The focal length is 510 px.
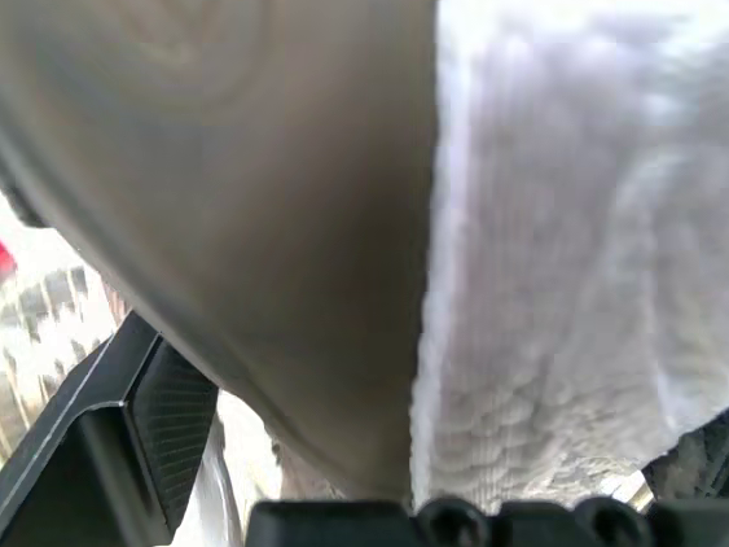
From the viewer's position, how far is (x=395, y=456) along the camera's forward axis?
74mm

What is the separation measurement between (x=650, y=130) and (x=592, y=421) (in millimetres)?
39

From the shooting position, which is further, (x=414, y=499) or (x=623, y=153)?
(x=414, y=499)

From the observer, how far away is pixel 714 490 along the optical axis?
6.6cm

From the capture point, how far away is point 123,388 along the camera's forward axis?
6.3 centimetres

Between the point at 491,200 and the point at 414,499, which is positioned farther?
the point at 414,499

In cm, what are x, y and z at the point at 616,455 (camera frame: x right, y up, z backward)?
(3.7, -2.7, -7.3)

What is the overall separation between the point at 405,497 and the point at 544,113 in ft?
0.189

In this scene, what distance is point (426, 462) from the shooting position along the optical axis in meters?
0.071

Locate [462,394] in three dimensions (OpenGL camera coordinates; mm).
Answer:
(13, -16, -64)

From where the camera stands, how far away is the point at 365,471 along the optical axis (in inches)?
2.96

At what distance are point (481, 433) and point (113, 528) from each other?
0.050m

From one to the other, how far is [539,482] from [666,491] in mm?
19

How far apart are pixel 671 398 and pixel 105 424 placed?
0.073 meters

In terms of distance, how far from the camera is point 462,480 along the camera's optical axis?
7.1cm

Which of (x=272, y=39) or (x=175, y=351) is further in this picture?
(x=175, y=351)

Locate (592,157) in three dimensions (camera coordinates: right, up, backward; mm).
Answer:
(23, 12, -51)

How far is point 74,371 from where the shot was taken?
0.066 m

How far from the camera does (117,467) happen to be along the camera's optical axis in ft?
0.209

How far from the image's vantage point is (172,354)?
0.071 meters
